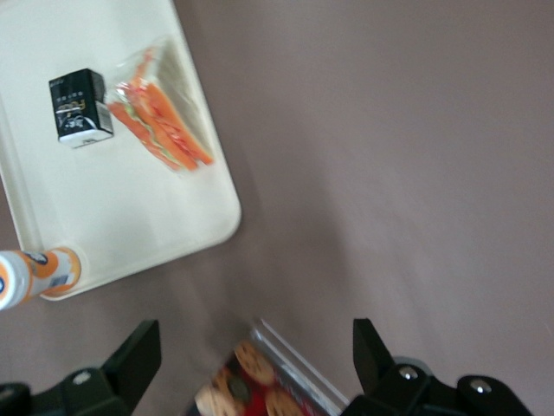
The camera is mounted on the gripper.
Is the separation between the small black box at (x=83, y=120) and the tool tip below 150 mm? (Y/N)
N

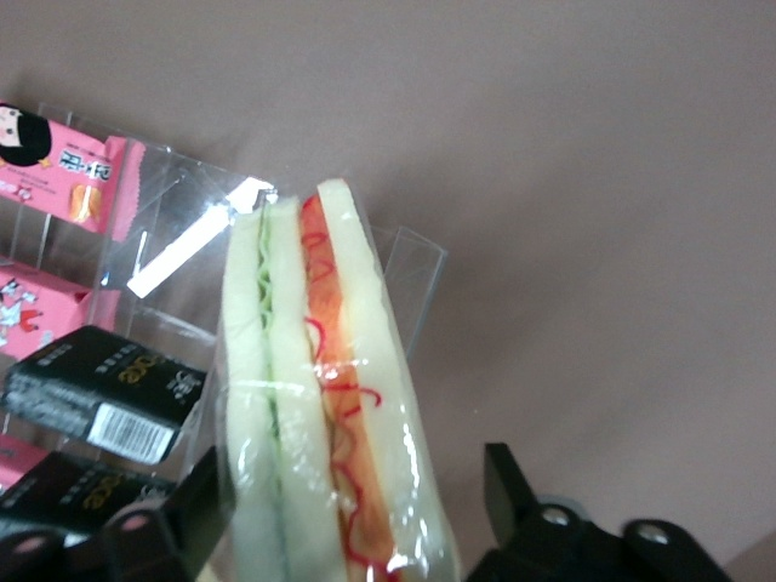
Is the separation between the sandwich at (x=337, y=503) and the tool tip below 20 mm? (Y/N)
N

